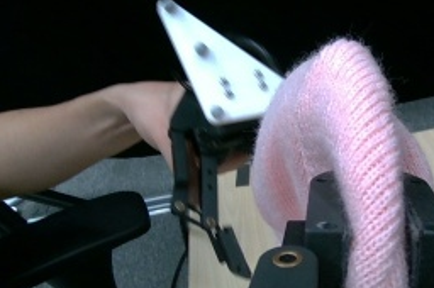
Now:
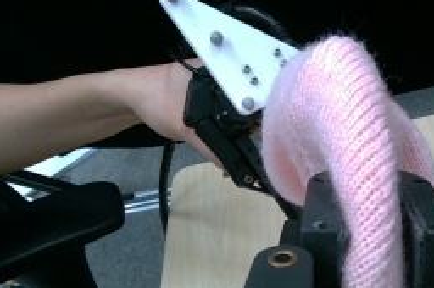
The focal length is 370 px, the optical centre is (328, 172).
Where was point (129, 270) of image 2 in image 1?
[119, 277]
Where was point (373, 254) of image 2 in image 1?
moved
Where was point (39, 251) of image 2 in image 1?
[78, 253]
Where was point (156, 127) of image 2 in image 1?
moved
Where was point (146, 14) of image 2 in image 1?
[145, 32]
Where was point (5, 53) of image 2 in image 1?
[7, 67]
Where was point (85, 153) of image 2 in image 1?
hidden
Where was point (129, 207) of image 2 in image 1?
hidden
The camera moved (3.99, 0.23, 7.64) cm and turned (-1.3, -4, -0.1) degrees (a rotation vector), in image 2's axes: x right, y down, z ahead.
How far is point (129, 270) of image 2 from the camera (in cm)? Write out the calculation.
Same point in image 1: (119, 277)
Lens distortion: small
Without the rotation = (119, 277) rotated by (1.3, 4, 0.1) degrees = (153, 264)
Shift in x = 153 - 129 = 24 px
Pixels from centre = 153 - 328 = -175 px
Depth = (focal length * move right - pixels from centre * move ahead) / shift = (370 * 3.99 - (-175) * 7.64) / 24 = (1476.3 - (-1337)) / 24 = 2813.3 / 24 = 117.2 cm
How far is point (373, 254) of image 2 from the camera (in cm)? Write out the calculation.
Same point in image 1: it moved, so can't triangulate
Estimated depth ≈ 7.7 cm
